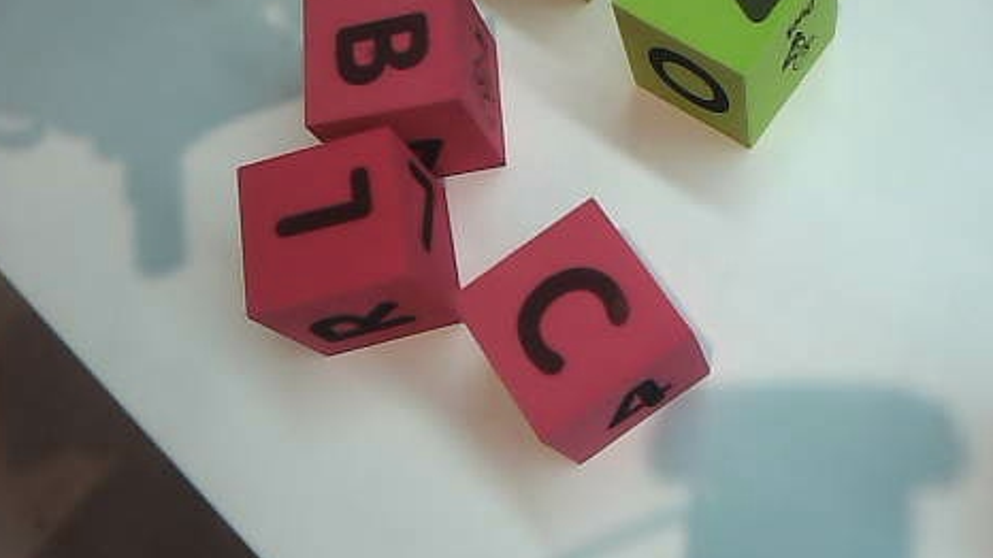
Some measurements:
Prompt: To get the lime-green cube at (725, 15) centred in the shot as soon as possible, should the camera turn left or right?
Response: Right.

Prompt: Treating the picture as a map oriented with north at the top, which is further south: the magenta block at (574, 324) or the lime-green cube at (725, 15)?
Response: The magenta block.

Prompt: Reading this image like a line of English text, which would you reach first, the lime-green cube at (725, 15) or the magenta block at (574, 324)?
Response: The magenta block.

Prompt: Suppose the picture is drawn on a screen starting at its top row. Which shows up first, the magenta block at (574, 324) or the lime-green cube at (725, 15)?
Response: The lime-green cube.

